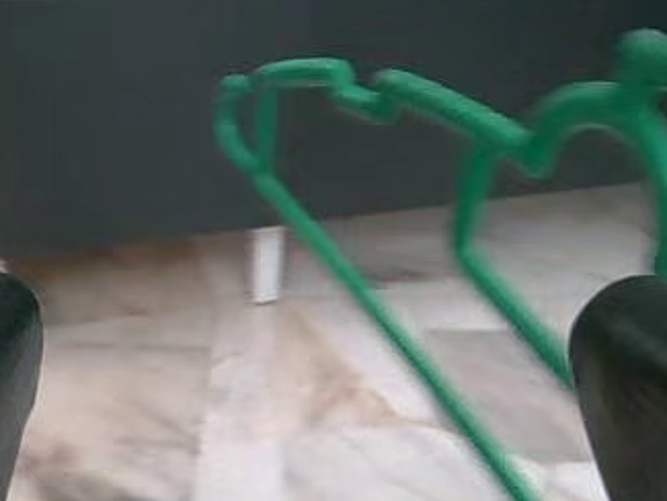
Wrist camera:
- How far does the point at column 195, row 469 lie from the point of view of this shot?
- Around 971 millimeters
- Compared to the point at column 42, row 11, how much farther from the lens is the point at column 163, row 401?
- Around 263 millimeters
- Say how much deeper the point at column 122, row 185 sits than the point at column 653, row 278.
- Around 815 millimeters
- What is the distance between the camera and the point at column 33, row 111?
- Around 835 millimeters
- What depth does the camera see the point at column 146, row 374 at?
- Around 1087 millimeters
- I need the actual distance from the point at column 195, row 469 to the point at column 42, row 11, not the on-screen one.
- Around 542 millimeters
